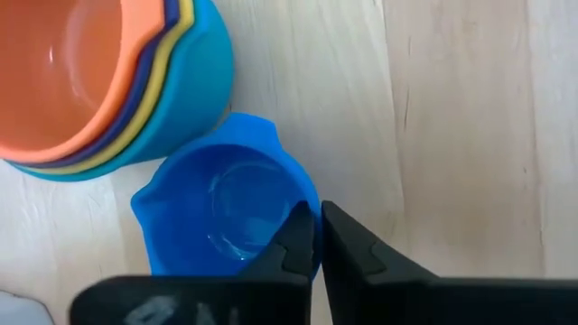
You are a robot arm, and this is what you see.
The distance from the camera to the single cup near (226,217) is 13.1 cm.
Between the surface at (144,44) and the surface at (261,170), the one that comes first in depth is the surface at (144,44).
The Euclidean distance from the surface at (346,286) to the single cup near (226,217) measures 7.7 cm.
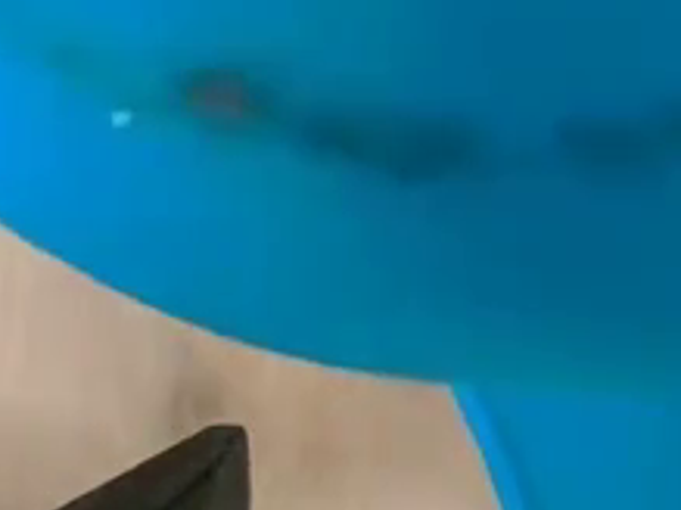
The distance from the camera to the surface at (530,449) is 9.3 cm.
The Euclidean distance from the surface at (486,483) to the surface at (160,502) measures 3.4 cm.
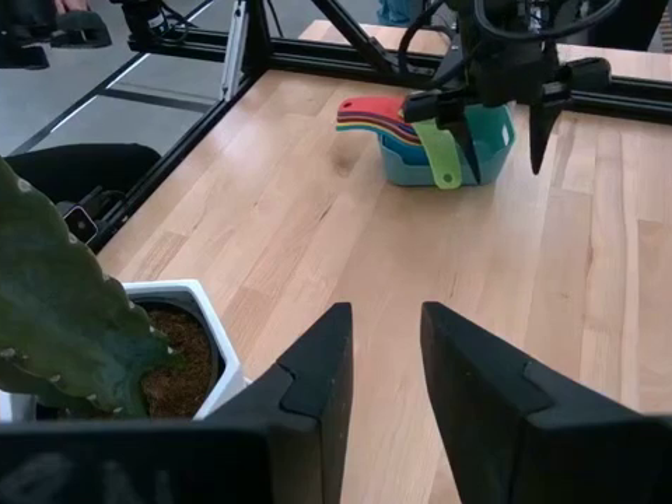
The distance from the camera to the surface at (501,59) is 35.6 cm.
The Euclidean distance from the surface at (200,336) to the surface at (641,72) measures 73.1 cm.
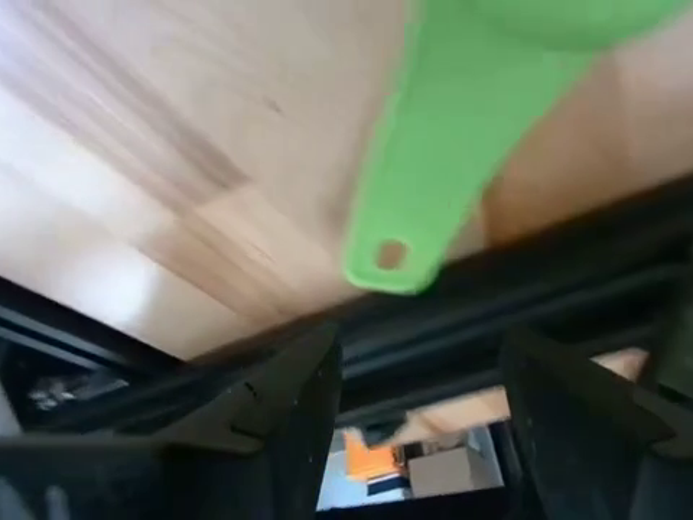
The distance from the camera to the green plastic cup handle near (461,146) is 11.3 cm.
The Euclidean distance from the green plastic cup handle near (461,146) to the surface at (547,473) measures 7.4 cm.
